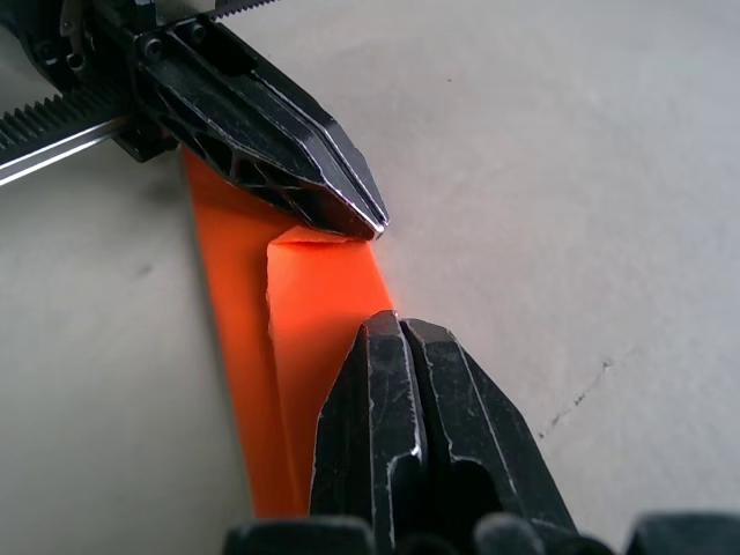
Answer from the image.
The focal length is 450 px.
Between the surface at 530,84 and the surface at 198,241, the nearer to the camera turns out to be the surface at 198,241.
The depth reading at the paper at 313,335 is 4.1 in.
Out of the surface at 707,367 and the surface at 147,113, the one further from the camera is the surface at 147,113.
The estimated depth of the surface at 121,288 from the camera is 4.5 in.
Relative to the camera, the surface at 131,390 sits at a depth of 3.9 in.
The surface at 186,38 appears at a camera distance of 4.4 in.
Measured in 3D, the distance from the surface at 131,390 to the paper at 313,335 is 1.7 in.
